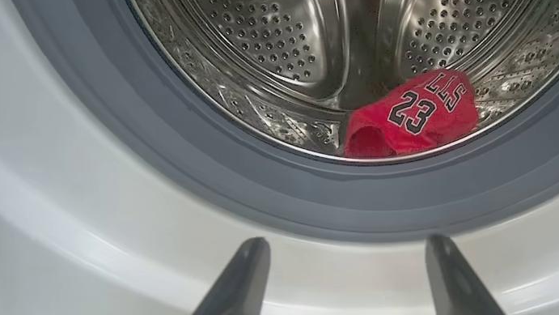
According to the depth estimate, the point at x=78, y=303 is 11.5 inches from the camera.
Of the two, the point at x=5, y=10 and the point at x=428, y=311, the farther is the point at x=428, y=311.
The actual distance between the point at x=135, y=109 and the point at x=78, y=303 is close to 6.2 inches.
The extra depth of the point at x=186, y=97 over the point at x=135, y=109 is 2.4 inches.
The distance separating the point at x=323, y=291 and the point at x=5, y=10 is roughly 9.4 inches.
